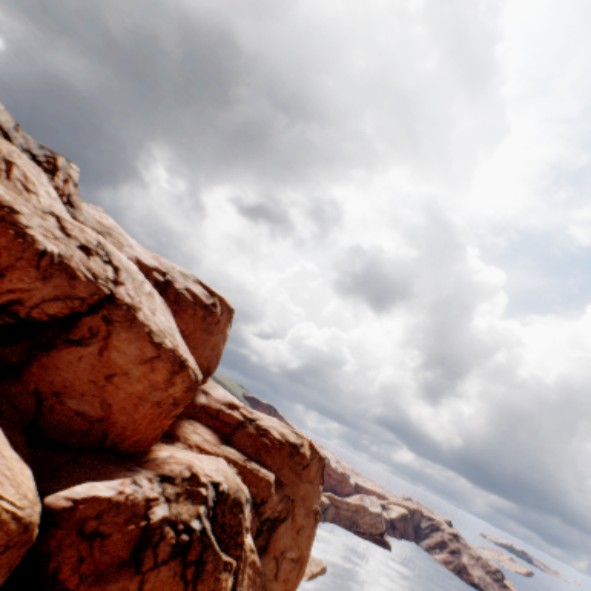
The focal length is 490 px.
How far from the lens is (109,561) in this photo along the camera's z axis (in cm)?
2555

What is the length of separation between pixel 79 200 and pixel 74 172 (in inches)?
104

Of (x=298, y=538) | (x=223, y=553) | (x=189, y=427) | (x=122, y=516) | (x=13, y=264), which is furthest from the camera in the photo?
(x=298, y=538)

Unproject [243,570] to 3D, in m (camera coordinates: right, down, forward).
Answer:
(-4.17, 22.57, 38.09)

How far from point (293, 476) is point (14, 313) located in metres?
31.4

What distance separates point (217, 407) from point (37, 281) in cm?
2393

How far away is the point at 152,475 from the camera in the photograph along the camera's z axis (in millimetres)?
30675

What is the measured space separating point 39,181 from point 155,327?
11860 mm

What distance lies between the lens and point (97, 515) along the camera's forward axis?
83.1 feet

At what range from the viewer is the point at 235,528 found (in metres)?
32.9

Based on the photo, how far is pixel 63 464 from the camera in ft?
96.5

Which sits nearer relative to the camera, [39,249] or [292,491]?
[39,249]

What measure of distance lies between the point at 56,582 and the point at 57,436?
9825mm

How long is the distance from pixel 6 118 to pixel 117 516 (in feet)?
92.3

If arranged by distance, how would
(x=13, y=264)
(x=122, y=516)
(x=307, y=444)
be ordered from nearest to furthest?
(x=122, y=516)
(x=13, y=264)
(x=307, y=444)

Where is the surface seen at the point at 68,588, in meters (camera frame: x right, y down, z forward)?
(-10.89, 14.40, 23.74)

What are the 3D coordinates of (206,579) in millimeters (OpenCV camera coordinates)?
(-5414, 17677, 29086)

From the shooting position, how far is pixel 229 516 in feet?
108

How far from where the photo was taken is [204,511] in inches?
1204

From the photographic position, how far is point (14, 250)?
97.9ft

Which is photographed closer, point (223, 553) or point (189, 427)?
point (223, 553)

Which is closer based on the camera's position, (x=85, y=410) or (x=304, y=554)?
(x=85, y=410)

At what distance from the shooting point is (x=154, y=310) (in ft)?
121
